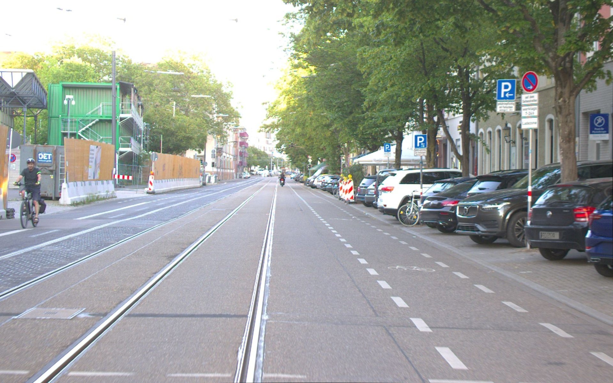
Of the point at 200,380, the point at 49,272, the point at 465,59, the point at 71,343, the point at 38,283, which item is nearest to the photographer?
the point at 200,380

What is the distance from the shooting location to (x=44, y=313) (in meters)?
11.6

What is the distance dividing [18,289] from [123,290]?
1.33 metres

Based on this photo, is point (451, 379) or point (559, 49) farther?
point (559, 49)

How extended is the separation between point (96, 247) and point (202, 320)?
33.8 ft

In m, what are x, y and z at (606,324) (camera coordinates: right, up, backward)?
(3.39, -1.53, -12.30)

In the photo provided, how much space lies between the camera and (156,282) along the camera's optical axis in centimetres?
1494

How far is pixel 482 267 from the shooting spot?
19055 millimetres

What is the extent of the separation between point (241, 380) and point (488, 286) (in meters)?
8.41

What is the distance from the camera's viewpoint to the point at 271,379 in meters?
8.09

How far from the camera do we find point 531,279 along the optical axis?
16852 millimetres

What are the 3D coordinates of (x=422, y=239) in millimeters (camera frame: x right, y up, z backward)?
(2906, -1267, -27029)

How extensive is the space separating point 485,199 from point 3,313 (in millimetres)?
13440

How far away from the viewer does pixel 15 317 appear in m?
11.4

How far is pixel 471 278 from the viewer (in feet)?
55.5

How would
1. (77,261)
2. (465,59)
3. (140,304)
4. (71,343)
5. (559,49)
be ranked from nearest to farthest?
(71,343), (140,304), (77,261), (559,49), (465,59)

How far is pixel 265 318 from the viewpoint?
37.9 ft

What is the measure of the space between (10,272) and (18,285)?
194 centimetres

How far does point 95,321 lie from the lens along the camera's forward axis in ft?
36.1

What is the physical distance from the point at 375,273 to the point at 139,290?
4.53m

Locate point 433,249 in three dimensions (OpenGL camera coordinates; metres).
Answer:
(2.74, -1.30, -23.19)

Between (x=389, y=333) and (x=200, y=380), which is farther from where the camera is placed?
(x=389, y=333)

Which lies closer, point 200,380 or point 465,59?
point 200,380
